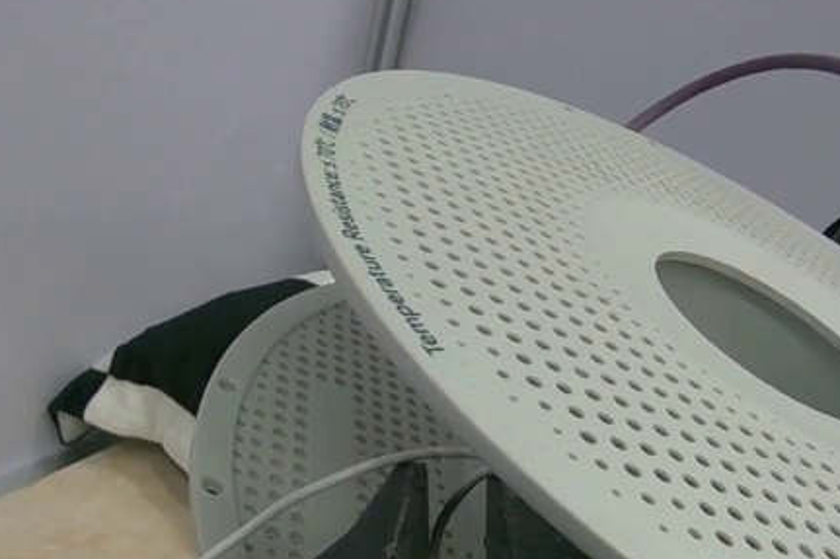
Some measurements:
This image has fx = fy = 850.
Input: Distance from the jaw tips to the grey spool at 308,408 along the approach axis? Round it.
Output: About 2 cm.
Input: The grey spool at 308,408 sits on which side of the fingers, left or right?
Output: Left.
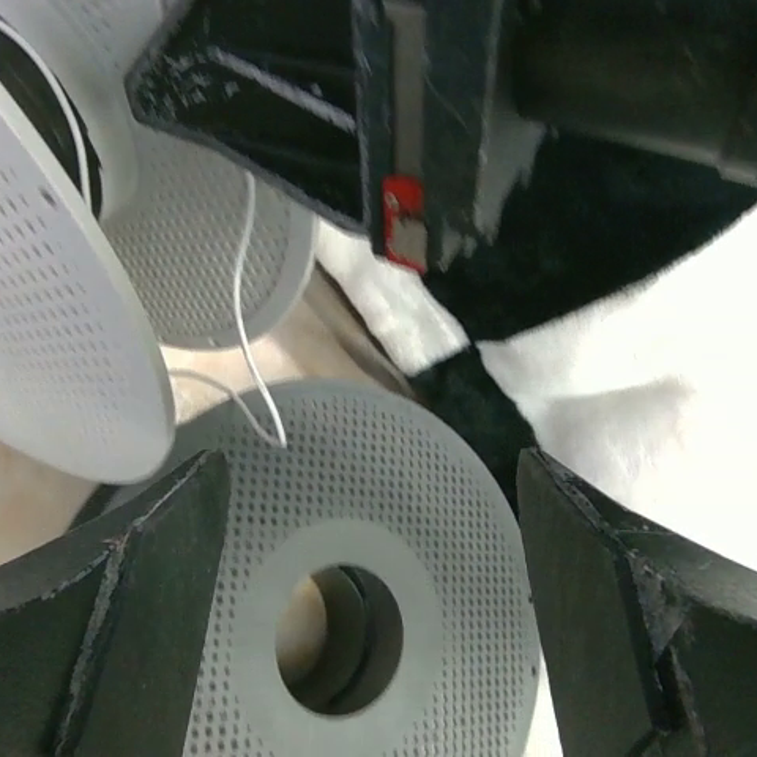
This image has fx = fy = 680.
Input: Distance from the jaw tips to the grey spool at 377,497 along the approach axis? Round it.
Output: About 6 cm.
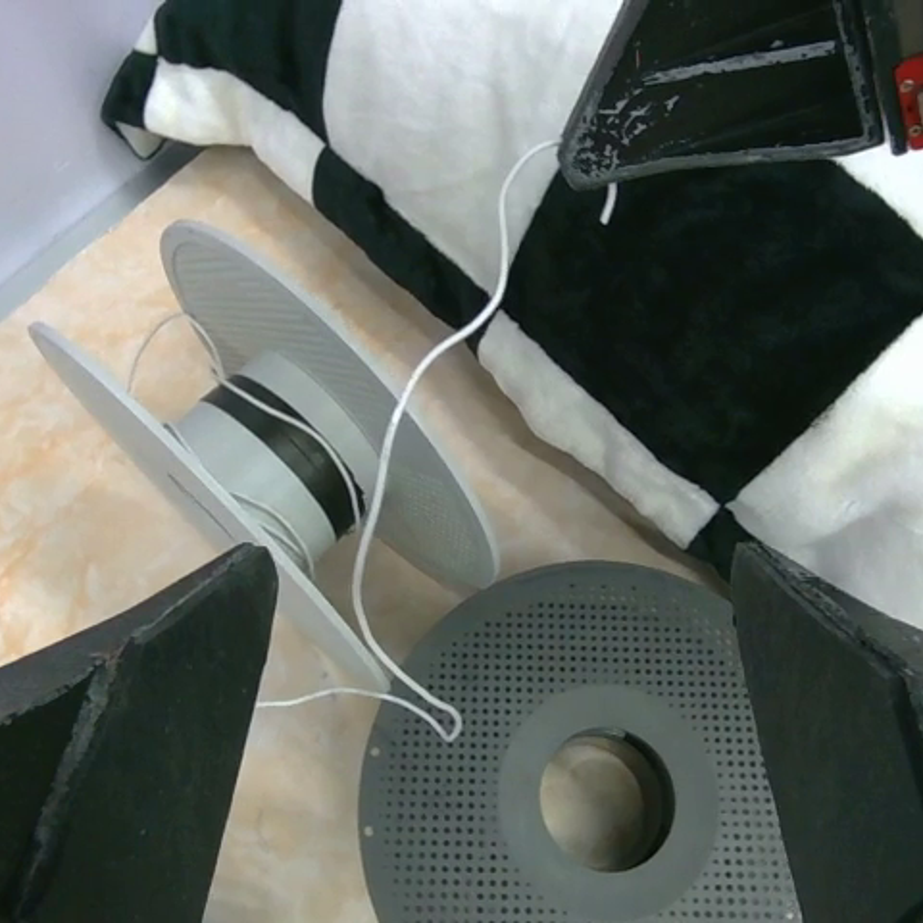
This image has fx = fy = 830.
Input: Distance from the jaw tips to the spool at 252,462 along the approach axis? Round it.
Output: About 12 cm.
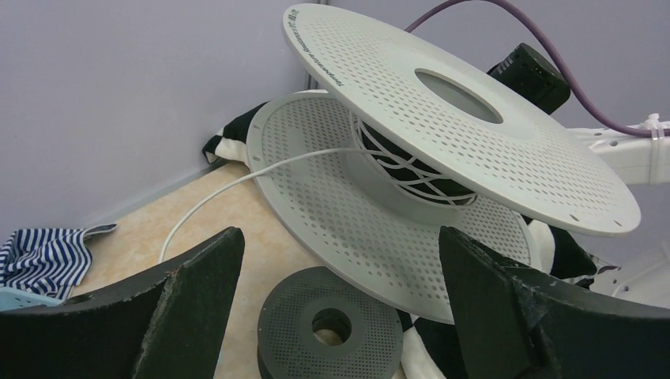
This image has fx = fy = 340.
Input: Distance from the jaw tips to the grey spool at 314,303 along the approach axis? Round it.
Output: About 11 cm.
